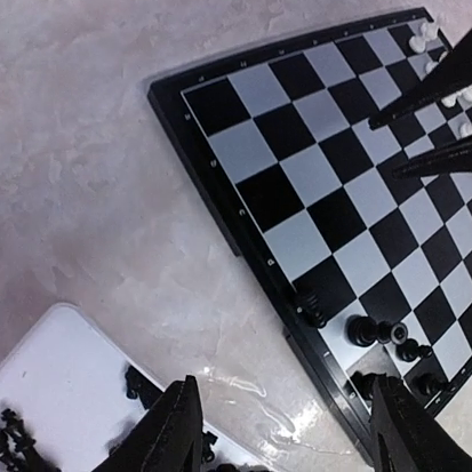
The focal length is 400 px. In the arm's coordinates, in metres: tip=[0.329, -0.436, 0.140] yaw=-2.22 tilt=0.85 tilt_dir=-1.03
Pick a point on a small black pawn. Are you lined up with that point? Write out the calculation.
Small black pawn: pixel (430, 385)
Spot straight below the gripper: (193, 359)
Error right in the picture ~ 0.148 m
Error up in the picture ~ -0.027 m
Picture right, in the arm's axes = (cos(yaw), sin(yaw)) = (cos(-2.22), sin(-2.22)) = (-0.605, -0.797)
Picture up, in the arm's axes = (-sin(yaw), cos(yaw)) = (0.797, -0.605)
Move = error right * picture right + error up * picture up = 0.148 * (-0.605, -0.797) + (-0.027) * (0.797, -0.605) = (-0.111, -0.102) m
New position = tip + move = (0.329, -0.436) + (-0.111, -0.102) = (0.218, -0.538) m
Length of the move = sqrt((-0.111)**2 + (-0.102)**2) = 0.151 m
Lined up (within 0.02 m)? 0.151 >= 0.02, so no
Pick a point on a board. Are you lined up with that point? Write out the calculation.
Board: pixel (285, 160)
Spot straight below the gripper: (193, 359)
Error right in the picture ~ 0.048 m
Error up in the picture ~ 0.115 m
Picture right, in the arm's axes = (cos(yaw), sin(yaw)) = (cos(-2.22), sin(-2.22)) = (-0.605, -0.797)
Picture up, in the arm's axes = (-sin(yaw), cos(yaw)) = (0.797, -0.605)
Move = error right * picture right + error up * picture up = 0.048 * (-0.605, -0.797) + 0.115 * (0.797, -0.605) = (0.063, -0.108) m
New position = tip + move = (0.329, -0.436) + (0.063, -0.108) = (0.392, -0.544) m
Length of the move = sqrt(0.063**2 + (-0.108)**2) = 0.125 m
Lined up (within 0.02 m)? 0.125 >= 0.02, so no
